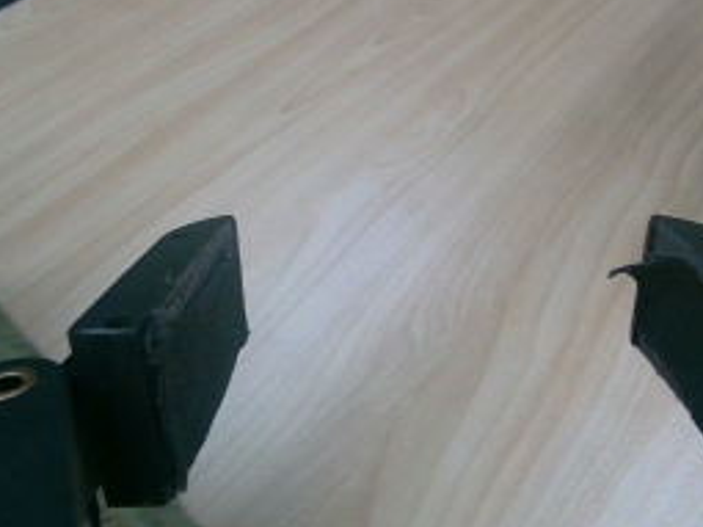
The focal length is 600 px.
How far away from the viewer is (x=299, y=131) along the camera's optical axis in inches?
12.86

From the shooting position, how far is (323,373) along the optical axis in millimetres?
259

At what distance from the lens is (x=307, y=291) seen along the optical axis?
279mm

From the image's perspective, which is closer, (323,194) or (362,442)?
(362,442)

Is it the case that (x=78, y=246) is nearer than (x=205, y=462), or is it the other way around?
(x=205, y=462)

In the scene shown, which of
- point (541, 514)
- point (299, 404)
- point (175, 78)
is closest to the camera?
point (541, 514)

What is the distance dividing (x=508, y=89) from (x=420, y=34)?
6.7cm

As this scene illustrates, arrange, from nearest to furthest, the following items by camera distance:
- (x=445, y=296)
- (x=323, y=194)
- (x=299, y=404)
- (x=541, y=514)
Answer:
(x=541, y=514) → (x=299, y=404) → (x=445, y=296) → (x=323, y=194)

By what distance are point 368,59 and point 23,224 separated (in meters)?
0.204

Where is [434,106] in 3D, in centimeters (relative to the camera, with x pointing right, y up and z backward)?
(4.7, 8.9, -33.5)

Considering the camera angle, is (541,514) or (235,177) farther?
(235,177)

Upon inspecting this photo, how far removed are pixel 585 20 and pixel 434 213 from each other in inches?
7.30

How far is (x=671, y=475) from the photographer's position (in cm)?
23.3

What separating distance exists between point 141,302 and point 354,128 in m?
0.263

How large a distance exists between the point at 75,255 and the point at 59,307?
0.089 ft

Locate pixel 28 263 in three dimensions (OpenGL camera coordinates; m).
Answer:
(-0.148, 0.000, -0.288)

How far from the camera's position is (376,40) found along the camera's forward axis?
1.189 feet

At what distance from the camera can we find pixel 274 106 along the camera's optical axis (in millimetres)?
336

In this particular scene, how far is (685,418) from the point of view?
24.4 centimetres

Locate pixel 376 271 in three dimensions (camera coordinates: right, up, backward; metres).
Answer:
(0.012, -0.004, -0.283)

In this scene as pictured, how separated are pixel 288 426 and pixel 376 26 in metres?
0.249

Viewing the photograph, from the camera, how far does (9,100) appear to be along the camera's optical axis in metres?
0.340

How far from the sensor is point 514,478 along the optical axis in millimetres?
235
